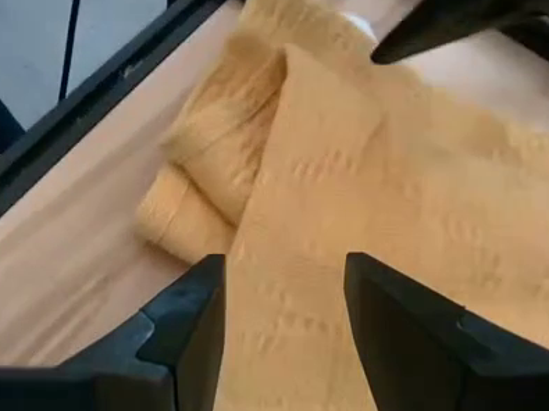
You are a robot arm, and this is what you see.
how far left or right do the fingers have to go to be in line with the yellow cloth at (x=339, y=161)
Answer: It's 0.032 m to the right.
The yellow cloth at (x=339, y=161): how far in front of the fingers, along the direction the hand points?
Answer: 0.101 m along the approach axis.
